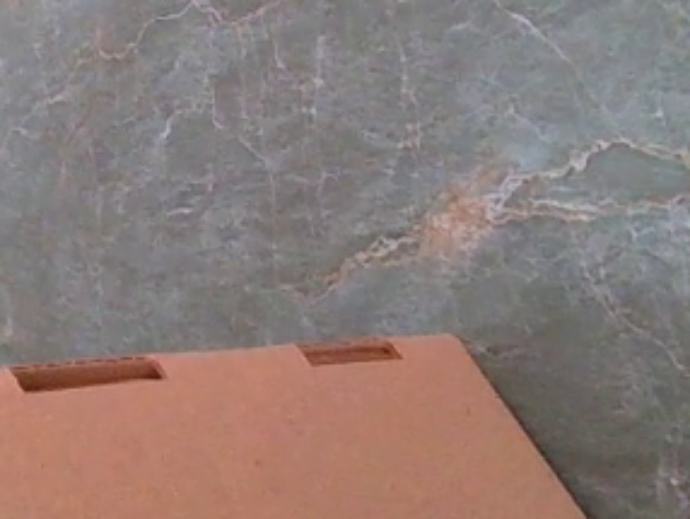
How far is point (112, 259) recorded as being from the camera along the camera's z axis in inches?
9.08

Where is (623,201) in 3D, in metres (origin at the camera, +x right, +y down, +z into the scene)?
(0.041, -0.009, 0.145)

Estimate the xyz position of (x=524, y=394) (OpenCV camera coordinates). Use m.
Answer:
(0.028, 0.022, 0.157)

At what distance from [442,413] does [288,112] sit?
76mm

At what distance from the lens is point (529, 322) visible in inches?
6.14

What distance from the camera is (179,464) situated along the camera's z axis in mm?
106

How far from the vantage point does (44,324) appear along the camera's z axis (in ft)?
0.829

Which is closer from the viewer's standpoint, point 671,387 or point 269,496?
point 269,496

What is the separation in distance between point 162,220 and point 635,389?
0.115m

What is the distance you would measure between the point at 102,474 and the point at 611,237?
8.5cm

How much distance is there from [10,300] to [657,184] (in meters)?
0.189

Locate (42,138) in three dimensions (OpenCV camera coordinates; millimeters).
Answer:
(-83, -33, 250)

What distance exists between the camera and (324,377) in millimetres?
132

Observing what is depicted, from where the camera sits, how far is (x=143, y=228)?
221mm

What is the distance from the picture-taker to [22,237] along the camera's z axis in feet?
0.847

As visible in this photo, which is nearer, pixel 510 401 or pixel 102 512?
pixel 102 512

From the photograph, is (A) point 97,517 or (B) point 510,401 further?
(B) point 510,401

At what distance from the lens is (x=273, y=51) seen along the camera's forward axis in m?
0.191

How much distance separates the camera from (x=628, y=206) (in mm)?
145

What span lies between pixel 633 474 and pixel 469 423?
1.03 inches

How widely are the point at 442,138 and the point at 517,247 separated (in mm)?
23

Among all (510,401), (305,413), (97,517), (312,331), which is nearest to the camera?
(97,517)

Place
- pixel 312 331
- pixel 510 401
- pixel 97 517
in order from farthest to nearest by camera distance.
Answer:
pixel 312 331 > pixel 510 401 > pixel 97 517
